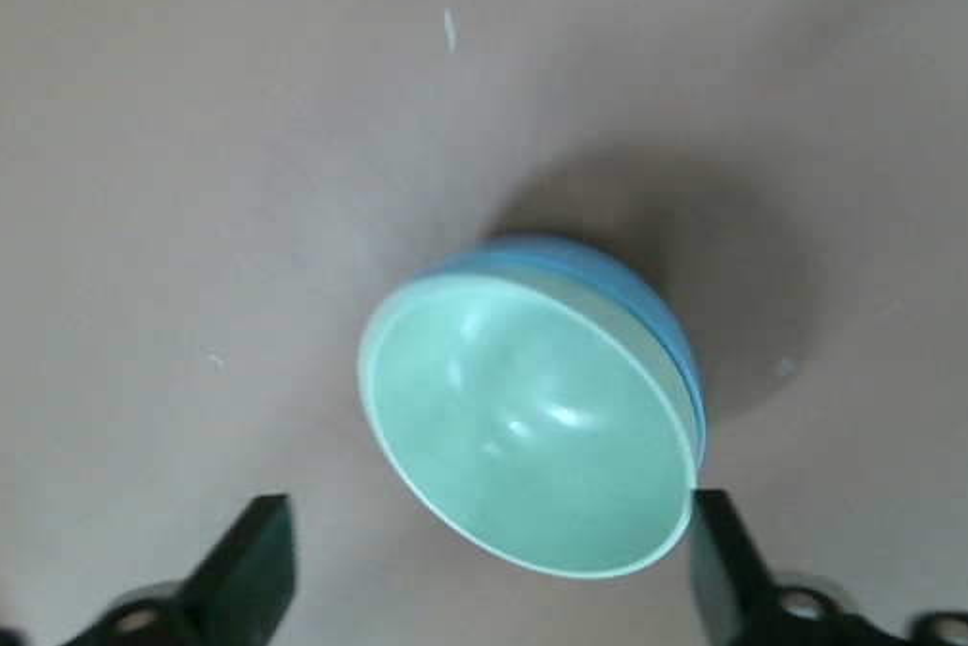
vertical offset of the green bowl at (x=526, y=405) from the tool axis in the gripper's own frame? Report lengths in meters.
0.024 meters down.
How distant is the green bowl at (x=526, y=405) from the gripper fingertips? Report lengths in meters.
About 0.141 meters.
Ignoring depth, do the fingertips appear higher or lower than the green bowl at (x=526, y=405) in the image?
Lower.
